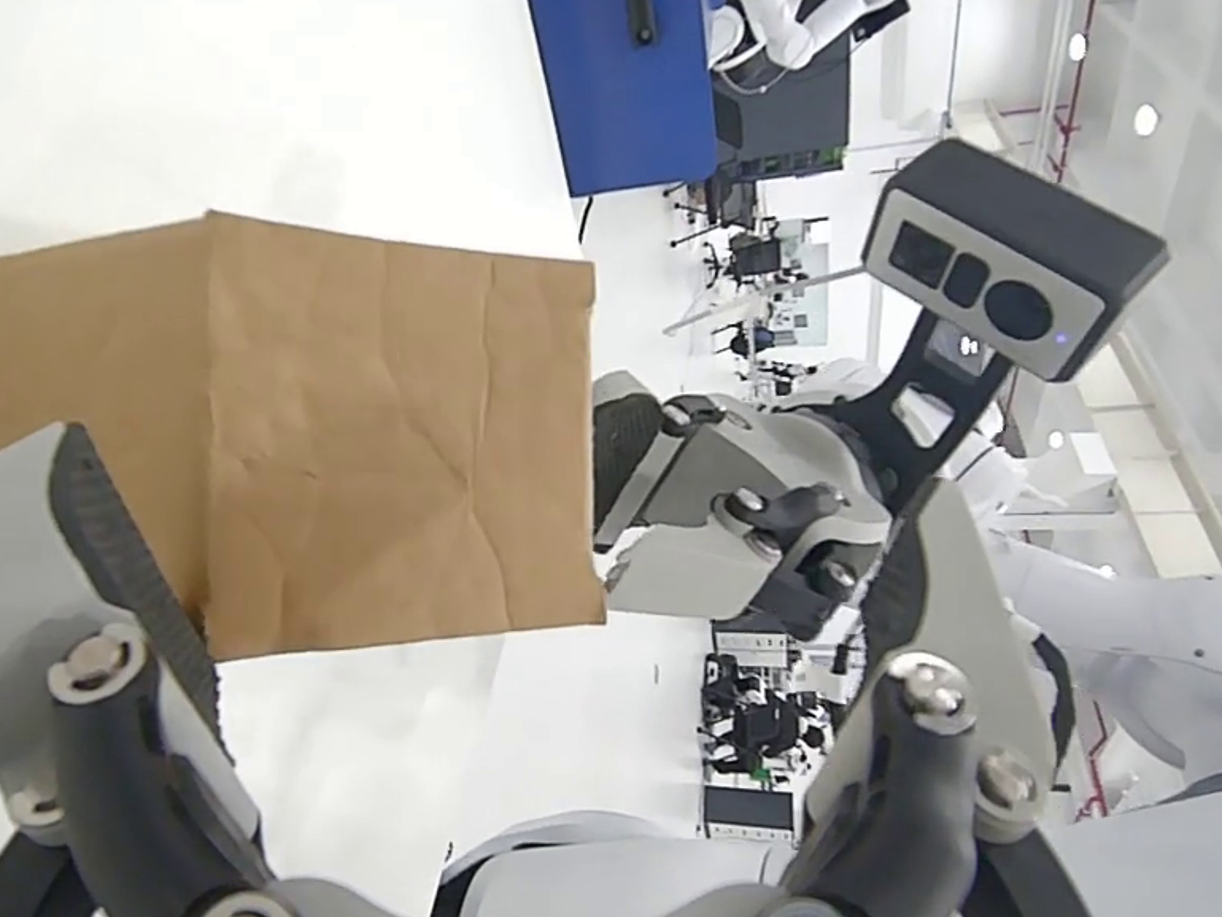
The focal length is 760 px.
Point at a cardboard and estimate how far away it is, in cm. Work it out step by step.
Location: (348, 439)
Endpoints: (251, 220), (265, 653)
Apparent size = √((265 - 251)² + (653 - 220)²) = 433 px
Real size ≈ 7.9 cm
Depth = focal length × real size / apparent size = 760 × 7.9 / 433 = 13.9 cm
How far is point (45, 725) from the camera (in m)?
0.075
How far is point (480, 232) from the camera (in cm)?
47.8
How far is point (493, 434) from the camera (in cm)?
16.4
